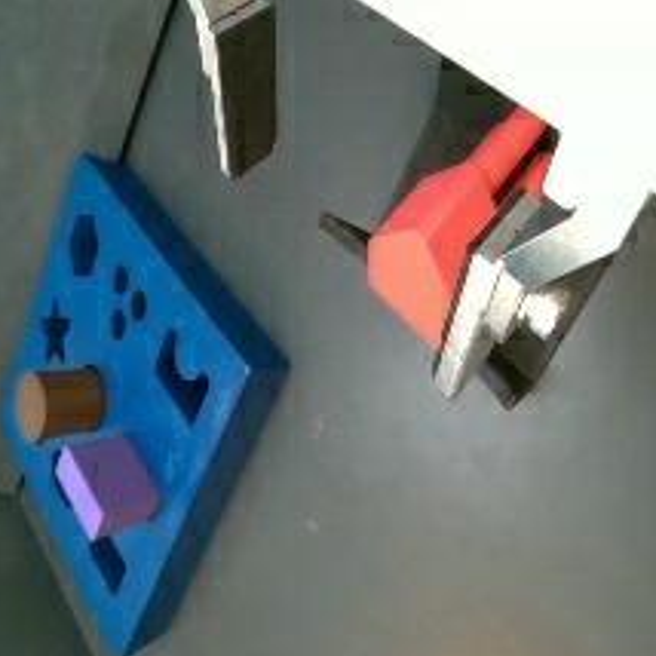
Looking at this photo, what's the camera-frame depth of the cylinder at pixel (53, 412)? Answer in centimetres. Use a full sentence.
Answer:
The camera's distance to the cylinder at pixel (53, 412) comes out to 34.6 centimeters.
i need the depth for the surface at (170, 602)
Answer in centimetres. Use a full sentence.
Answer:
By my estimate, the surface at (170, 602) is 39.3 centimeters from the camera.
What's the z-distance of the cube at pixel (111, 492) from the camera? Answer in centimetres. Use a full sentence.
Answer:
The estimated depth of the cube at pixel (111, 492) from the camera is 32.5 centimeters.
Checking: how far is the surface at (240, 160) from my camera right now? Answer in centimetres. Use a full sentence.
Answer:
The surface at (240, 160) has a depth from the camera of 15.1 centimeters.
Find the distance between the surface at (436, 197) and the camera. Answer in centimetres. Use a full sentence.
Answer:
Seen from the camera, the surface at (436, 197) lies at a depth of 21.3 centimeters.
